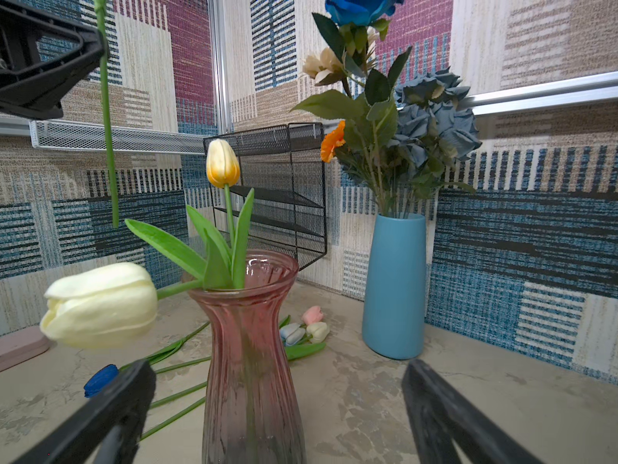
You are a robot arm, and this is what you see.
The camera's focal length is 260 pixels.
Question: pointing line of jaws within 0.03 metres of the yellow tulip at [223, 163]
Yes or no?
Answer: no

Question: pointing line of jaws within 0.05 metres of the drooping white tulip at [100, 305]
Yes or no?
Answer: no

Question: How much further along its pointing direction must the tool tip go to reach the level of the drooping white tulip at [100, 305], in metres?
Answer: 0.028 metres

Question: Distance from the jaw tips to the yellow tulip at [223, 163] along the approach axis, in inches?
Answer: 7.6 inches

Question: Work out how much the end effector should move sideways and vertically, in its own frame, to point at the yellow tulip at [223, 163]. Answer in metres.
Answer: 0.051 metres to the left; 0.026 metres up

